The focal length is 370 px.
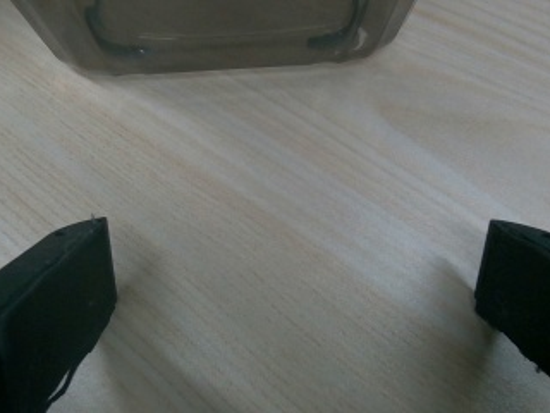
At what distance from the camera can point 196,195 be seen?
0.360ft

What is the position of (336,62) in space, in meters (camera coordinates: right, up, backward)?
(0.022, 0.051, -0.134)

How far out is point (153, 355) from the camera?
91 millimetres

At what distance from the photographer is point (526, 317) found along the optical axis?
0.239 feet

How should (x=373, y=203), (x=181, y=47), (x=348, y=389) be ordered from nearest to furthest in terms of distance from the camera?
1. (x=348, y=389)
2. (x=373, y=203)
3. (x=181, y=47)

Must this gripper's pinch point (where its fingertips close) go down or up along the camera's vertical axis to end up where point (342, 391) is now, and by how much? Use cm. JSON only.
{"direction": "down", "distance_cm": 3.7}

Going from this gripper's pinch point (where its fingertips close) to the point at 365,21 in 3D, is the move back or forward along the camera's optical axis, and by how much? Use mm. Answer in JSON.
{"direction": "forward", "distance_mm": 25}

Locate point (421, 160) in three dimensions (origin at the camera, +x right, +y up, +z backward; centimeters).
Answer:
(4.5, 1.4, -11.7)

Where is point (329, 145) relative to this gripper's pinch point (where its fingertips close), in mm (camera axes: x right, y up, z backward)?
(13, 26, -6)

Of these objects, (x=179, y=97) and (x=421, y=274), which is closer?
(x=421, y=274)

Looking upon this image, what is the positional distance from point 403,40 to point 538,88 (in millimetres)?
49

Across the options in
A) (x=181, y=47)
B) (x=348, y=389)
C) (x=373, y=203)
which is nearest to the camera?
(x=348, y=389)

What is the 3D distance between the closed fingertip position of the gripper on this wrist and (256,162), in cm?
2.2

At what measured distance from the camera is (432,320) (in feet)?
0.32

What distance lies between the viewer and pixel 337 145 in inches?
4.66

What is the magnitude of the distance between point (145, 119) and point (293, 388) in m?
0.09

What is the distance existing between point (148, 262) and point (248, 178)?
0.04m

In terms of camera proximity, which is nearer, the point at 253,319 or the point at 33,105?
the point at 253,319

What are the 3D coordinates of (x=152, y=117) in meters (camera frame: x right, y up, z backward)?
(-0.041, 0.029, -0.121)

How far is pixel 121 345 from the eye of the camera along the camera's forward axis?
9.1cm

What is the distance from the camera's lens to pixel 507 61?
0.14 meters

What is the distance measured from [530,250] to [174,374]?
0.265ft

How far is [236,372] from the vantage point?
0.294 feet

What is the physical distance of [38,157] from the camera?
0.11 m

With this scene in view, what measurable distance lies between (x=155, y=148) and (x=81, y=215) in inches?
1.17

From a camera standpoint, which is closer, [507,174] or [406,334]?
[406,334]

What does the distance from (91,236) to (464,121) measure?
116 millimetres
